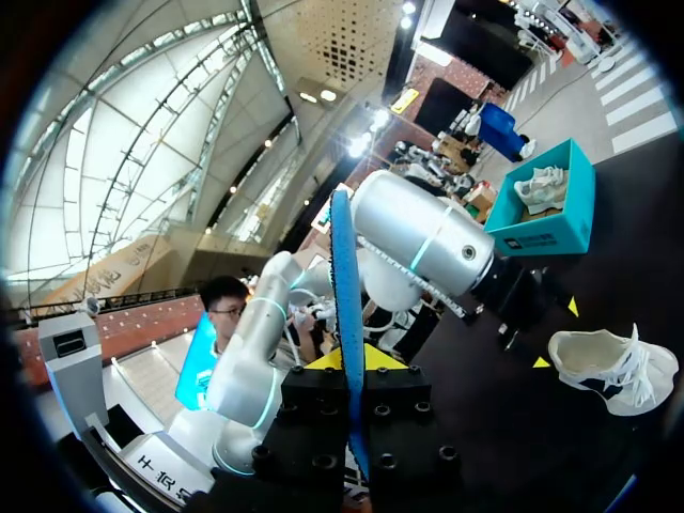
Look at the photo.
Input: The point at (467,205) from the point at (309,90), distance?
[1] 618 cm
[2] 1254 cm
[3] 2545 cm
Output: [1] 618 cm
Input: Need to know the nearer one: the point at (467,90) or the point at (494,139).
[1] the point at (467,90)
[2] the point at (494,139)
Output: [2] the point at (494,139)
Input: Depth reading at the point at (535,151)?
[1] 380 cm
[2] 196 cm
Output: [2] 196 cm
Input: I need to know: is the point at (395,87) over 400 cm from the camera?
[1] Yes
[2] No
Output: [1] Yes
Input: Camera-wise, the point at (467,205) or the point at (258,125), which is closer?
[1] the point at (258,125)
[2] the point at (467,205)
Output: [2] the point at (467,205)
